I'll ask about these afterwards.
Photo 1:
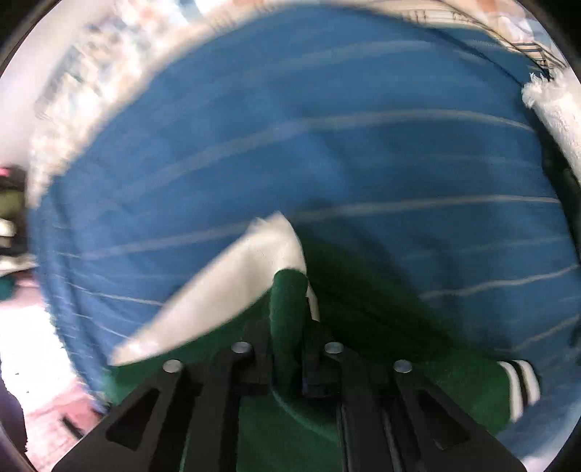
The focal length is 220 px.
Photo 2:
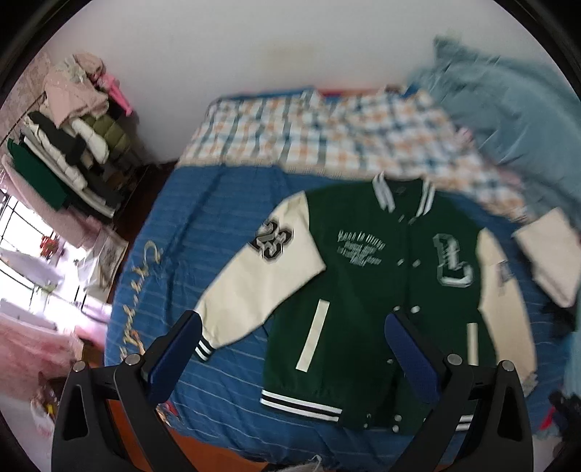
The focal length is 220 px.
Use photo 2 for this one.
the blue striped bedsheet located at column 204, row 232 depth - 0.605 meters
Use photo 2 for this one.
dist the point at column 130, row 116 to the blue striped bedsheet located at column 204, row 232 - 1.379 meters
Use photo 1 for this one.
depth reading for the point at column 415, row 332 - 0.102 meters
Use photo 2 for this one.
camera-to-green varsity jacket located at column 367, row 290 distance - 0.465 meters
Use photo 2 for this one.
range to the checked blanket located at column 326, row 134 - 0.711 meters
